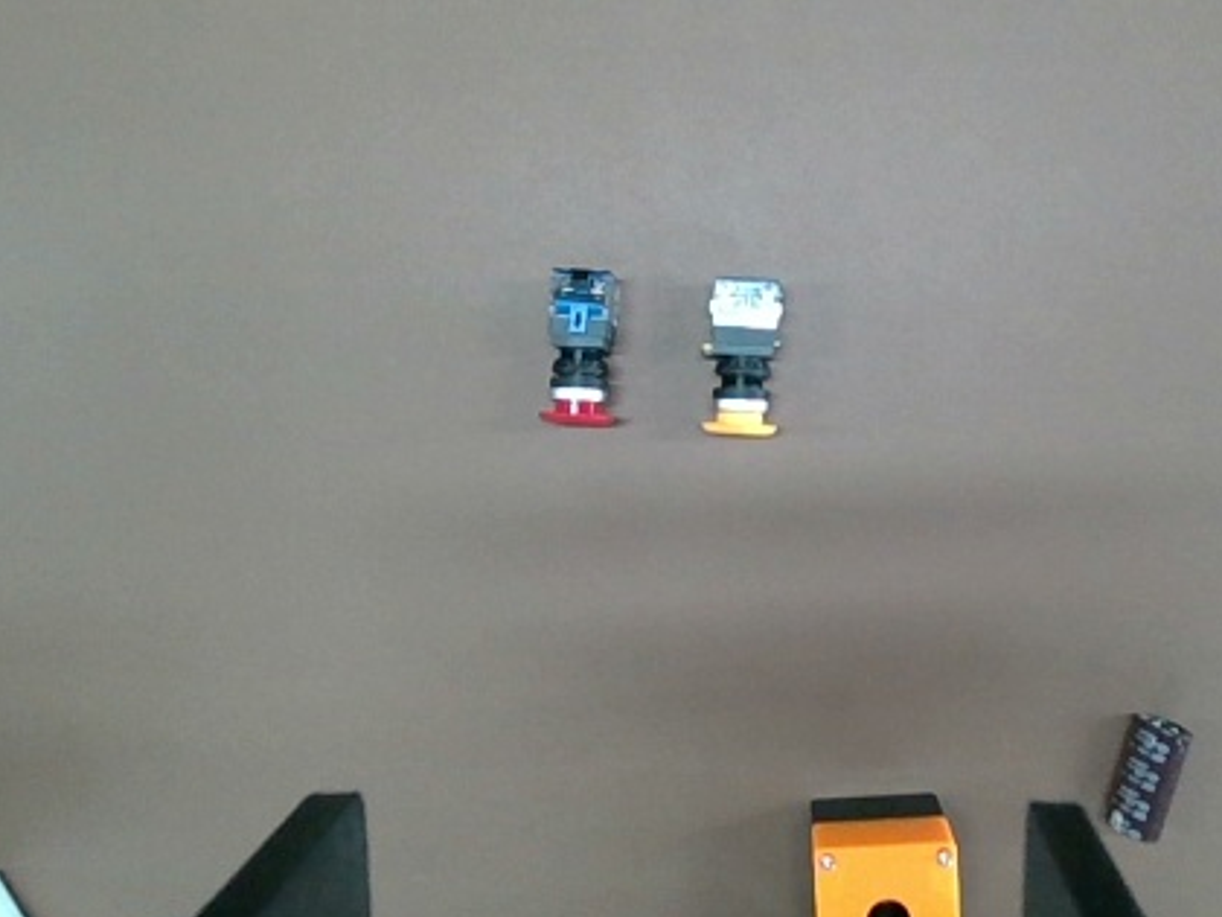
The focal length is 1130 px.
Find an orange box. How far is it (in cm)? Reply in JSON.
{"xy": [885, 860], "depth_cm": 56.1}
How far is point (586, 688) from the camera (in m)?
0.614
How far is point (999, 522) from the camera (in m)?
0.610
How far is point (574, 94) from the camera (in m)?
0.589
